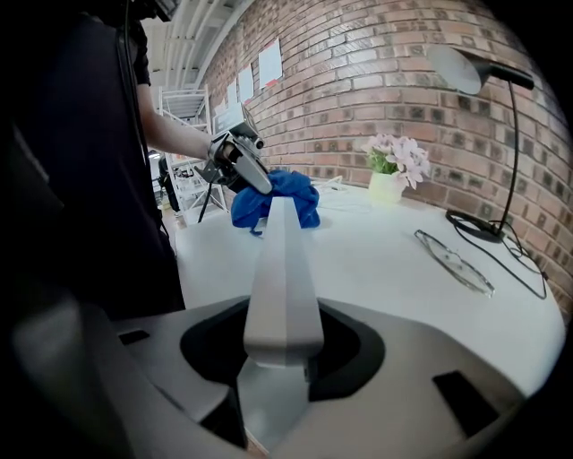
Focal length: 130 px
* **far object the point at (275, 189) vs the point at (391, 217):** The point at (391, 217).
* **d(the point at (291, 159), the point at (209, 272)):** 28.3 inches.
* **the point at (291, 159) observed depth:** 27.8 inches.
